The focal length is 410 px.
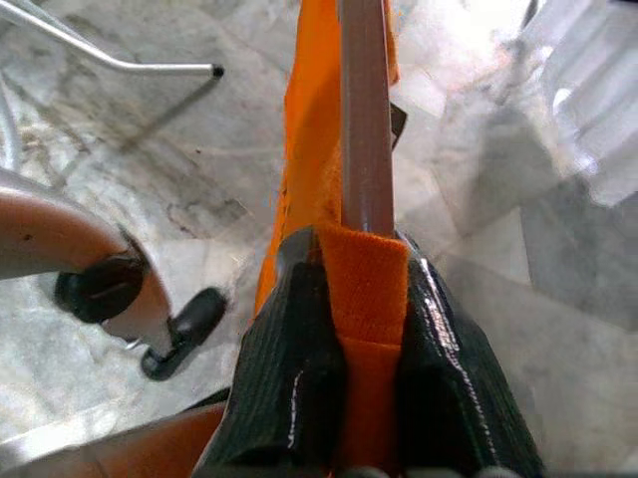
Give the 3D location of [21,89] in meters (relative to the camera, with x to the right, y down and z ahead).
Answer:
(-0.703, -0.348, 0.962)

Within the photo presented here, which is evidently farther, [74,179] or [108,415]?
[74,179]

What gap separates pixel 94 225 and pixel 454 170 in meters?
0.712

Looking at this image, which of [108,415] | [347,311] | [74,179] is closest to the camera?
[347,311]

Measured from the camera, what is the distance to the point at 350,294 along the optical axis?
6.1 cm

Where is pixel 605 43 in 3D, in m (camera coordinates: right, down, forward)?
(0.491, -0.332, 0.698)

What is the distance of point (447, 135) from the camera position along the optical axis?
0.898 metres

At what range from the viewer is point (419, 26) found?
3.295 ft

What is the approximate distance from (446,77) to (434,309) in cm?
100.5

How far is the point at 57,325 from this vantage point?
760 millimetres

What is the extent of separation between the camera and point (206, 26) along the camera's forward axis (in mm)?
1009

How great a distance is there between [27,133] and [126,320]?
2.328ft

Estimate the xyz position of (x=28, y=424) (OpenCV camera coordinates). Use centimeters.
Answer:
(-50.0, 32.4, 70.3)

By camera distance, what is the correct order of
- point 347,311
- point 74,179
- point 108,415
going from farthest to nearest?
1. point 74,179
2. point 108,415
3. point 347,311

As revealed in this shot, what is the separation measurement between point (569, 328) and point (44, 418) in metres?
0.953

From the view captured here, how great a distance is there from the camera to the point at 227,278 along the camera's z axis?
77.7 centimetres

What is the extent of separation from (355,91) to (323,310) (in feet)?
0.131

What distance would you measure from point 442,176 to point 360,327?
33.72 inches

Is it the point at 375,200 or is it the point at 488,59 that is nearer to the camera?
the point at 375,200

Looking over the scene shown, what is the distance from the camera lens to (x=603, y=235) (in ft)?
2.697

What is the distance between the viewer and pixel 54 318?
0.765 m

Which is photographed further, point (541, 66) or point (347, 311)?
point (541, 66)

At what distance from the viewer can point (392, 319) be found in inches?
2.41
